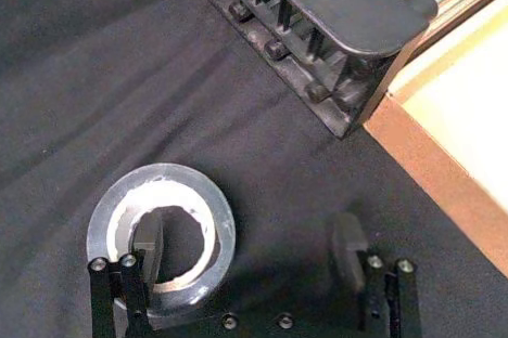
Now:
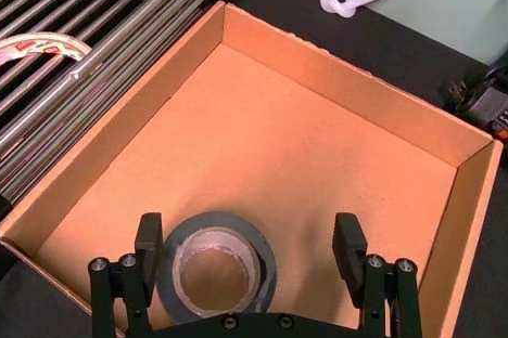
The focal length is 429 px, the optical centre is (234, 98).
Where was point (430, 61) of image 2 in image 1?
out of view
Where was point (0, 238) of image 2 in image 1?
[389, 94]
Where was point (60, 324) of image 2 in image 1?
[403, 204]
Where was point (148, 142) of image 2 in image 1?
[501, 49]
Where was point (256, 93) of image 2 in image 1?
out of view
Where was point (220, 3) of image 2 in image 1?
out of view
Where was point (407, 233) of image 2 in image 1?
out of view
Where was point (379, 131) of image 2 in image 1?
out of view
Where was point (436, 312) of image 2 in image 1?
out of view
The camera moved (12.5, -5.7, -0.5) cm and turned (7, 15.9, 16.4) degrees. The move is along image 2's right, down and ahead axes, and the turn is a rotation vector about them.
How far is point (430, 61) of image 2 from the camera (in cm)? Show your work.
Match in image 1: out of view, so can't triangulate
Estimated depth ≈ 33.4 cm
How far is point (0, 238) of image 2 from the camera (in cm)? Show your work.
Match in image 1: (389, 94)
Lens distortion: small
Corrected for the turn = (389, 94) rotated by (-7, -15.9, -16.4) degrees = (266, 120)
Parallax in x = 266 − 0 = 266 px
Pixels from centre = 266 − 234 = 32 px
Depth = (focal length × move right − pixels from centre × move ahead) ÷ parallax = (429 × 12.5 − 32 × (-0.5)) ÷ 266 = (5362.5 − (-16)) ÷ 266 = 5378.5 ÷ 266 = 20.2 cm
